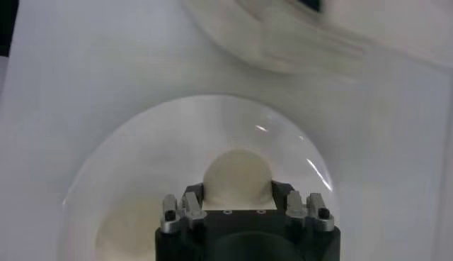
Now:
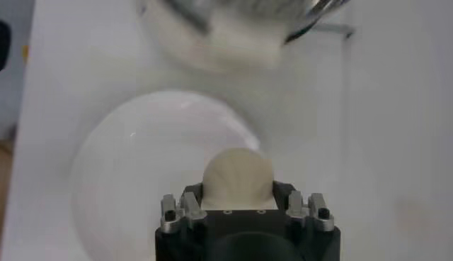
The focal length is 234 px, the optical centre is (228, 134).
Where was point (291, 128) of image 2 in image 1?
[375, 154]
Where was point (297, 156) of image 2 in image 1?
[381, 194]
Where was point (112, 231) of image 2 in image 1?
out of view
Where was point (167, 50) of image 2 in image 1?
[211, 34]
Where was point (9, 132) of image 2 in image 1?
hidden
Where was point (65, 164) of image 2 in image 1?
[57, 194]
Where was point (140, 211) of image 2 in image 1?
out of view
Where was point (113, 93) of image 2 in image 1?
[131, 92]
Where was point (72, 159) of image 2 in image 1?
[68, 187]
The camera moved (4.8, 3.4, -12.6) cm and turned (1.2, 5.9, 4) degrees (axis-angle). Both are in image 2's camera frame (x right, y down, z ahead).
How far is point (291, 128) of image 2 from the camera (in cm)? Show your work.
In image 1: (375, 154)
Lens distortion: small
Without the rotation = (375, 154) rotated by (-1.2, -5.9, -4) degrees = (345, 149)
Disparity in x = 345 - 291 = 54 px
Pixels from centre = 345 - 228 = 117 px
Depth = (focal length · move right - pixels from centre · move ahead) / disparity = (234 · 4.8 - 117 · (-12.6)) / 54 = (1123.2 - (-1474.2)) / 54 = 2597.4 / 54 = 48.1 cm
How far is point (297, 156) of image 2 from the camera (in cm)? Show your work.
In image 1: (381, 194)
Lens distortion: small
Without the rotation = (381, 194) rotated by (-1.2, -5.9, -4) degrees = (353, 186)
Disparity in x = 353 - 297 = 56 px
Pixels from centre = 353 - 228 = 125 px
Depth = (focal length · move right - pixels from centre · move ahead) / disparity = (234 · 4.8 - 125 · (-12.6)) / 56 = (1123.2 - (-1575)) / 56 = 2698.2 / 56 = 48.2 cm
